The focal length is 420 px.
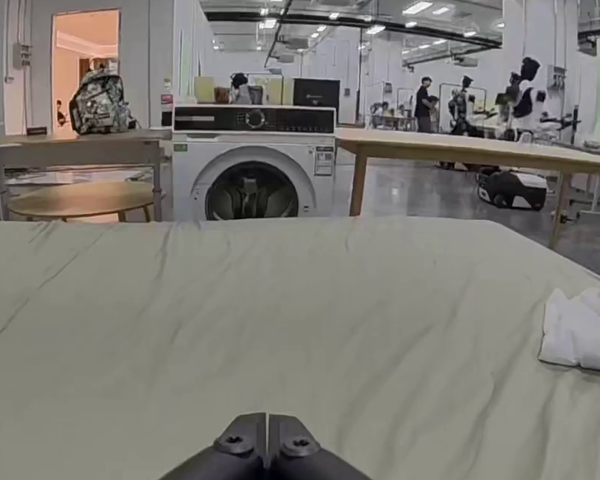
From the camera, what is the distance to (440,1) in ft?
23.859

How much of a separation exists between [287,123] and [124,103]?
2.376 feet

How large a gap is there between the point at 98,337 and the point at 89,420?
0.494 feet

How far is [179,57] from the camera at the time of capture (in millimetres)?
6285

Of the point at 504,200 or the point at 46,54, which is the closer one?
the point at 504,200

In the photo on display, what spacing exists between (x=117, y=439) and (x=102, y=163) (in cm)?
147.1

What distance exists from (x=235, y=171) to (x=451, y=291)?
40.87 inches

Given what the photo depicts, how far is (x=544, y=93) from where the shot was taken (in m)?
3.662

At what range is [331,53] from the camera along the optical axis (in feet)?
25.096

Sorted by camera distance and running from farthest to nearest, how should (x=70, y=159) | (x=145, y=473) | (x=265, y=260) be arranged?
1. (x=70, y=159)
2. (x=265, y=260)
3. (x=145, y=473)

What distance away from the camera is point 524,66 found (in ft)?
12.383

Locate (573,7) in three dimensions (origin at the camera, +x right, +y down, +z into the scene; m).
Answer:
(4.510, -3.694, 5.293)

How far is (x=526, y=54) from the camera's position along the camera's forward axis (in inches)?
220.26

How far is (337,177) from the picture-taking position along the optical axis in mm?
1619

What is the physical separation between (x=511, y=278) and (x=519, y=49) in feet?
21.557

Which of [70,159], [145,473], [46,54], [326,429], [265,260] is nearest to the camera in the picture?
[145,473]

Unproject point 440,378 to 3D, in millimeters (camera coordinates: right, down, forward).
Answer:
(158, 153, 442)

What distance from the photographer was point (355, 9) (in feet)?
25.432

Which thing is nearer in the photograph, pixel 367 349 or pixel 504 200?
pixel 367 349

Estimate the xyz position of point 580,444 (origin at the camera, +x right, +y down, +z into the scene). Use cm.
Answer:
(27.8, 19.8, 32.7)

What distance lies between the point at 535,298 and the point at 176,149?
1229 mm

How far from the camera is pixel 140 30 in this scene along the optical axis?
5.556m

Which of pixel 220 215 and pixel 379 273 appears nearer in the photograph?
pixel 379 273
